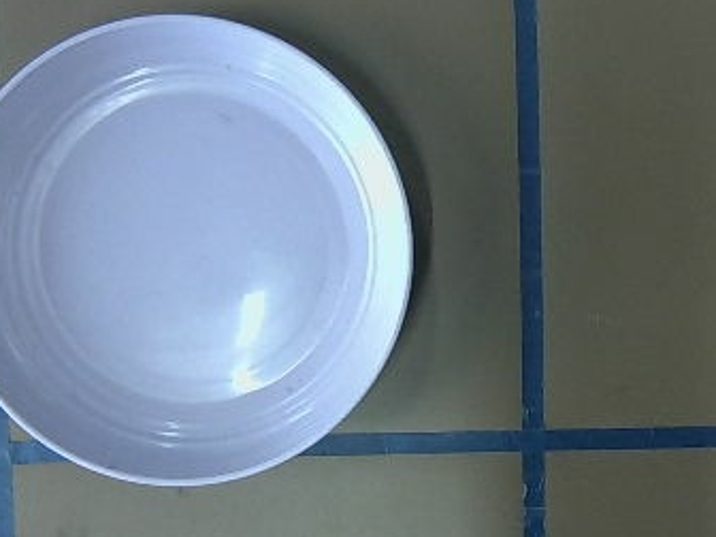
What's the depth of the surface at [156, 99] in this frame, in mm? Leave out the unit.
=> 449
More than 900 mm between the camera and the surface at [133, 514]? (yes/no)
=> no
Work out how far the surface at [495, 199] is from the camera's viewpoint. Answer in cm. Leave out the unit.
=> 44
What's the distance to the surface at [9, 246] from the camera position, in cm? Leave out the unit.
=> 46
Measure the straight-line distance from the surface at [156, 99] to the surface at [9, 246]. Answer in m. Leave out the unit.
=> 0.09
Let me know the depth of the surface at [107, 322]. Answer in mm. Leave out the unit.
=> 461
